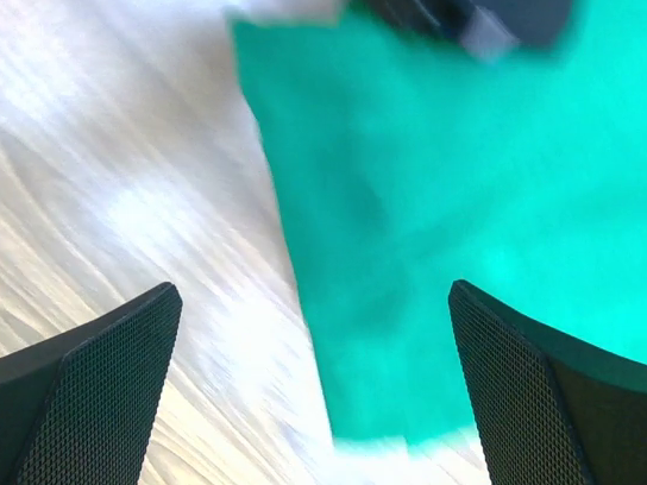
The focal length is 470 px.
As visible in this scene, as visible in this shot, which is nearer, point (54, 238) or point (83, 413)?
point (83, 413)

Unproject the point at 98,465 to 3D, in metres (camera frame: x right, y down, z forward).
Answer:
(-0.048, 0.047, 0.100)

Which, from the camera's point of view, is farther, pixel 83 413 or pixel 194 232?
pixel 194 232

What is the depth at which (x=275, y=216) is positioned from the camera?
24.6cm

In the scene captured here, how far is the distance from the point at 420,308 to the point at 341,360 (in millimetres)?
51

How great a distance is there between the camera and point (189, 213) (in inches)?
9.59

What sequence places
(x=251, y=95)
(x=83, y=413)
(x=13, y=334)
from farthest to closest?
(x=13, y=334) > (x=251, y=95) > (x=83, y=413)

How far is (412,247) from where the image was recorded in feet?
0.800

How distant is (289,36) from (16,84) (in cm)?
13.6

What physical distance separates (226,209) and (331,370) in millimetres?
104

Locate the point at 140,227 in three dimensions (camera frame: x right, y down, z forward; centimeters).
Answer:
(-9.4, -0.8, 24.4)

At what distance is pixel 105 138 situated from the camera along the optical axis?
235 millimetres

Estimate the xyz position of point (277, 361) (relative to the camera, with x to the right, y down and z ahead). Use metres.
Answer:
(-0.025, 0.066, 0.261)

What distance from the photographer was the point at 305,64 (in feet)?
0.748

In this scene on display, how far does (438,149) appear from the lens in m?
0.232

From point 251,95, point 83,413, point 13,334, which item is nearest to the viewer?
point 83,413

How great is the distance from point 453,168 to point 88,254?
0.634 ft

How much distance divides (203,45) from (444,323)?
189mm

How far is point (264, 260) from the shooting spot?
0.250 metres

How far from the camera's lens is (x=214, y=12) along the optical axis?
225 millimetres

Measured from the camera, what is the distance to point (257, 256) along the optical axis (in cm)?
24.9

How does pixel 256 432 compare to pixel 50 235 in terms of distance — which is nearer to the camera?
pixel 50 235

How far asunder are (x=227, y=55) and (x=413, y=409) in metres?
0.213
